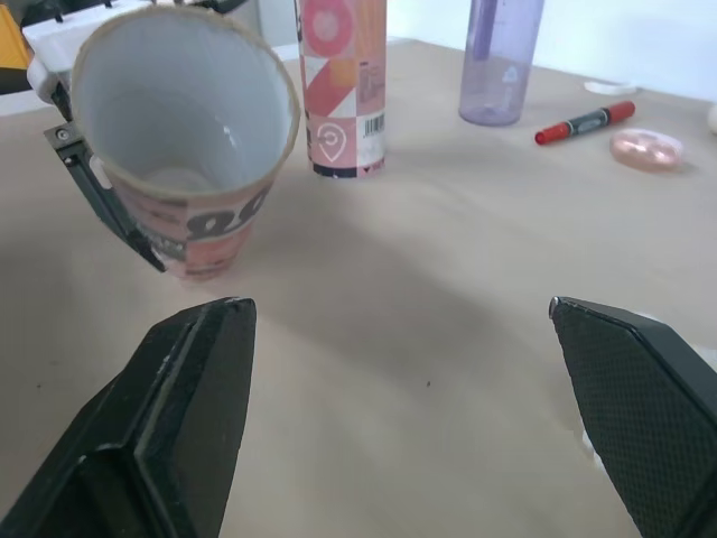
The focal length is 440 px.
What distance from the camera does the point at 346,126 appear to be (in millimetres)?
336

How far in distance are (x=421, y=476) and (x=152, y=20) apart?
0.18m

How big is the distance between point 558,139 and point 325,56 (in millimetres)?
241

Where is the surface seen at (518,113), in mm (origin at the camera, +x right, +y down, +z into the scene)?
(164, -162, 453)

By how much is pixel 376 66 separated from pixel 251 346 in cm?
28.2

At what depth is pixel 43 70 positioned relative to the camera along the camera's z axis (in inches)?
7.49

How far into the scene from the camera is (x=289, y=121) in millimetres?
156

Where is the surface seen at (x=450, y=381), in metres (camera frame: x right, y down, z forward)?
(0.040, 0.049, 0.193)

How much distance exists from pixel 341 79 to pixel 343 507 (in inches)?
10.81

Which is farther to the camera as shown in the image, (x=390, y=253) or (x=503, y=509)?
(x=390, y=253)

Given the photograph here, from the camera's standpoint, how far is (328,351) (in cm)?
20.9

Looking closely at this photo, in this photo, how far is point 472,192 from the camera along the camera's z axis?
1.105 ft

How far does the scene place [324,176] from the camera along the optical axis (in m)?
0.36

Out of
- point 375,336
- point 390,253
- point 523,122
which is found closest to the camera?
point 375,336

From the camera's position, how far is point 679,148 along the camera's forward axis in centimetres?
36.6

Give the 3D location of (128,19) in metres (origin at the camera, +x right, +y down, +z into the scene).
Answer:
(-0.073, -0.079, 0.138)

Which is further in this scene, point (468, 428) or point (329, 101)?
point (329, 101)

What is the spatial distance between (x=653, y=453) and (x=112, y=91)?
174 mm

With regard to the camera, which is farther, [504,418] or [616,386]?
[504,418]

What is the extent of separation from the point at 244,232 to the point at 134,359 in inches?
5.04

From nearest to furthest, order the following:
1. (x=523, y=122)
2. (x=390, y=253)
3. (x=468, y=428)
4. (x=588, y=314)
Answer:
1. (x=588, y=314)
2. (x=468, y=428)
3. (x=390, y=253)
4. (x=523, y=122)

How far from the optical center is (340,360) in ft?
0.67

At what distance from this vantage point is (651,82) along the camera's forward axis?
532 mm
